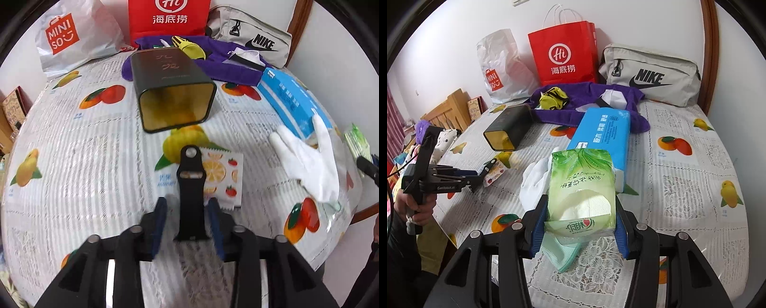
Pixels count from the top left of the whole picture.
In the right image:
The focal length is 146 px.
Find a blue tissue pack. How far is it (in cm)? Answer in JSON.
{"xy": [605, 133], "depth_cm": 22.0}
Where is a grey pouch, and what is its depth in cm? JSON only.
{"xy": [650, 76], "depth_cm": 36.2}
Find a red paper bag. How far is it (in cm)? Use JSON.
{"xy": [565, 52], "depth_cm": 41.2}
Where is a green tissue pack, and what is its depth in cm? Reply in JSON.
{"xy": [581, 187], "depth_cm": 10.5}
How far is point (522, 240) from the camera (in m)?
0.066
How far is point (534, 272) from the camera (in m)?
0.141
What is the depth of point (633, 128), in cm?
29.5
